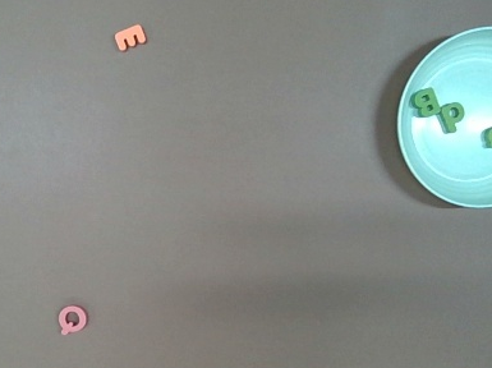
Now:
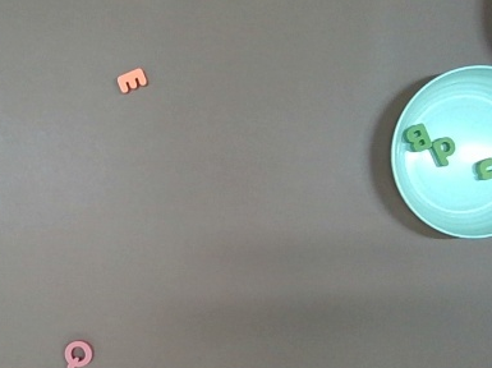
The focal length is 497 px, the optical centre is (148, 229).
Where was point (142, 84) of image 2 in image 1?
[141, 42]
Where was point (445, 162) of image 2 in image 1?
[453, 129]
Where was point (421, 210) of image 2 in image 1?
[426, 178]
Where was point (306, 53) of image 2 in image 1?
[312, 11]
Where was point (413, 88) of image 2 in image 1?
[423, 50]
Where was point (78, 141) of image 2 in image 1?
[74, 101]
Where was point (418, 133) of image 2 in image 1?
[426, 98]
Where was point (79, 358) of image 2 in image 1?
[74, 323]
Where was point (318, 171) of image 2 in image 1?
[322, 136]
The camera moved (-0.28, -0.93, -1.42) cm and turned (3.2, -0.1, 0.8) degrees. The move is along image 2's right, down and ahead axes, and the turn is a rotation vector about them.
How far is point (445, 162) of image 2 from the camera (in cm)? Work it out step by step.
Same point in image 1: (453, 129)
Lens distortion: small
Corrected for the turn = (453, 129) rotated by (-3.2, 0.1, -0.8) degrees = (450, 153)
Disparity in y = 153 - 162 = -9 px, too small to triangulate
Depth by eye ≈ 57.9 cm
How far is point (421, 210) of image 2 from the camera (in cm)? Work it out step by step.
Same point in image 1: (426, 178)
Lens distortion: small
Corrected for the turn = (426, 178) rotated by (-3.2, 0.1, -0.8) degrees = (425, 202)
Disparity in y = 202 - 210 = -8 px, too small to triangulate
Depth by eye ≈ 57.5 cm
